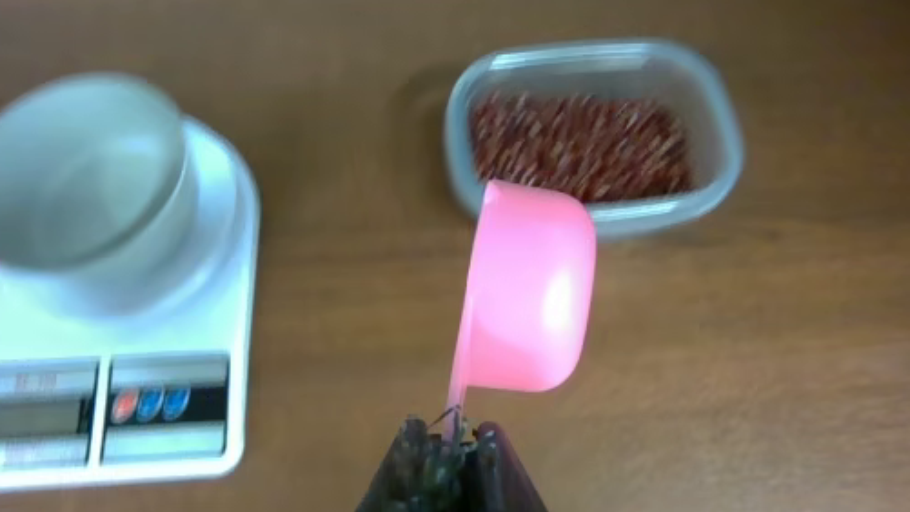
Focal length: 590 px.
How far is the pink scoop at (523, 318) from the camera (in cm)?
11.5
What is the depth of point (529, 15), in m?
0.473
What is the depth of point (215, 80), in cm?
44.4
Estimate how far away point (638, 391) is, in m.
0.348
